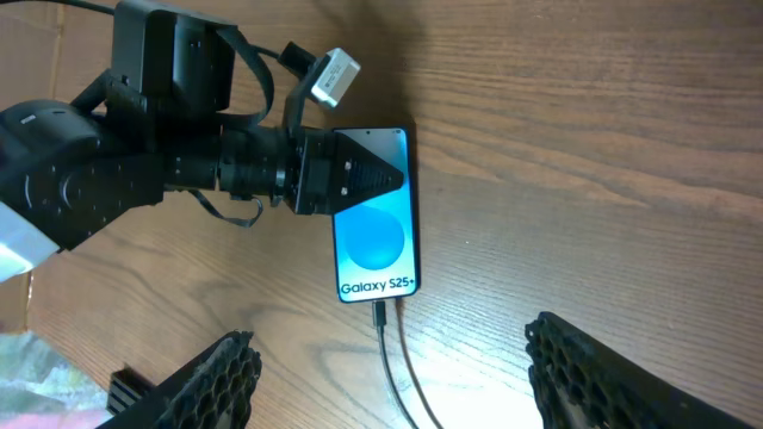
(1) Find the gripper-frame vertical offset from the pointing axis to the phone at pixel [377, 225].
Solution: 3.5 inches down
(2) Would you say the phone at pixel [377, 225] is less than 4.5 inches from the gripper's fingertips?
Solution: no
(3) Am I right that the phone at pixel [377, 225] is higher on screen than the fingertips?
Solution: yes
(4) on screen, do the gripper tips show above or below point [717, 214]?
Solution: below
